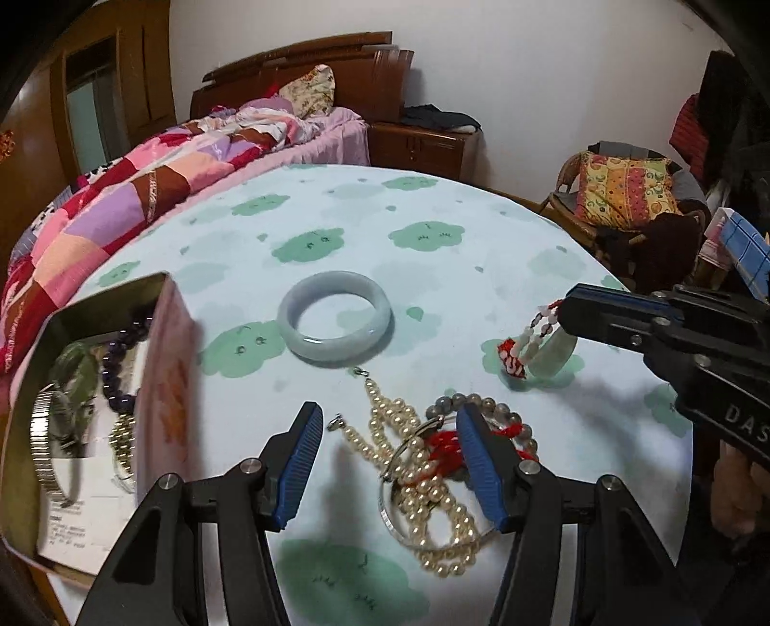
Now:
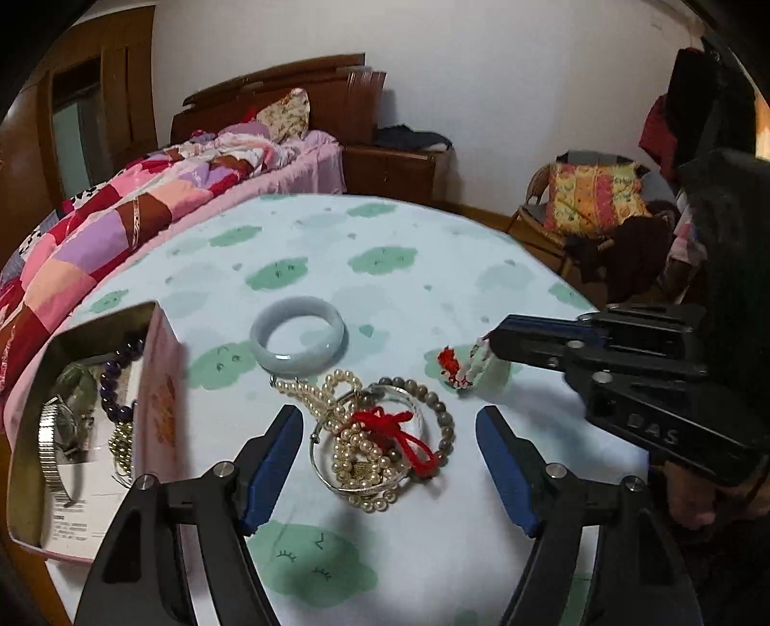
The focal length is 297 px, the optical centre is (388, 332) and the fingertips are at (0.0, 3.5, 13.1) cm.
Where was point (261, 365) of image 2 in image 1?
[290, 349]
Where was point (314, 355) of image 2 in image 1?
[355, 340]
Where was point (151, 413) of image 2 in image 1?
[156, 404]
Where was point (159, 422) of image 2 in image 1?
[166, 415]
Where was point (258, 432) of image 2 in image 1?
[282, 428]
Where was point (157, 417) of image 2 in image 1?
[164, 408]
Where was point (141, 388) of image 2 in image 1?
[146, 374]
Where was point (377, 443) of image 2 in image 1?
[433, 452]
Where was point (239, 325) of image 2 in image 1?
[265, 302]
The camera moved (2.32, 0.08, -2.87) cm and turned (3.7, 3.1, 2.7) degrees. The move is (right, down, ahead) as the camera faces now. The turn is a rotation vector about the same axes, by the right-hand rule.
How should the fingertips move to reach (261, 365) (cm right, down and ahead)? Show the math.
Match in image 1: (290, 349)
Lens distortion: too large to triangulate
Depth by eye ~ 19.8 cm
Right of the camera ~ -9.1 cm
Down from the camera ~ 2.4 cm
Offset = (right, down, depth) - fingertips = (-9.1, 2.4, 19.8) - (0.0, 3.5, 13.1) = (-9.1, -1.1, 6.7) cm
Between the fingers? no
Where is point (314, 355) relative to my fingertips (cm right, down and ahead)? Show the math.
Match in image 1: (355, 340)
Lens distortion: too large to triangulate
Depth by eye ~ 19.6 cm
Right of the camera = (x - centre x) * depth / focal length = (314 - 388) * 19.6 / 297 = -4.9 cm
Down from the camera = (y - centre y) * depth / focal length = (355 - 332) * 19.6 / 297 = 1.5 cm
Offset = (right, down, depth) - fingertips = (-4.9, 1.5, 19.6) - (0.0, 3.5, 13.1) = (-4.9, -2.0, 6.5) cm
Between the fingers? no
